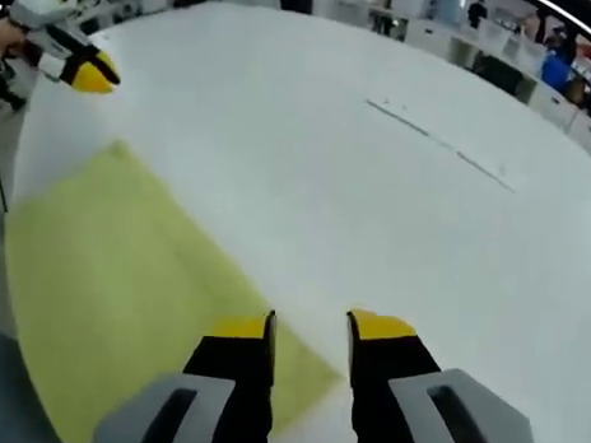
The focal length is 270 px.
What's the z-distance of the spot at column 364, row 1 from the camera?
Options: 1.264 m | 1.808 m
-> 1.808 m
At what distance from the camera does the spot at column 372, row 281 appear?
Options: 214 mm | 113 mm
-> 214 mm
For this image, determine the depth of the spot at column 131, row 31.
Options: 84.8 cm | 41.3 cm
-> 84.8 cm
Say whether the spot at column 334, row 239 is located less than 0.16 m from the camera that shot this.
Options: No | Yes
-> No
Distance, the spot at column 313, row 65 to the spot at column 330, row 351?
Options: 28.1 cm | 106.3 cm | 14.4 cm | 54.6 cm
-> 54.6 cm
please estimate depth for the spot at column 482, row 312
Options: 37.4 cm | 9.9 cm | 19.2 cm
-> 19.2 cm
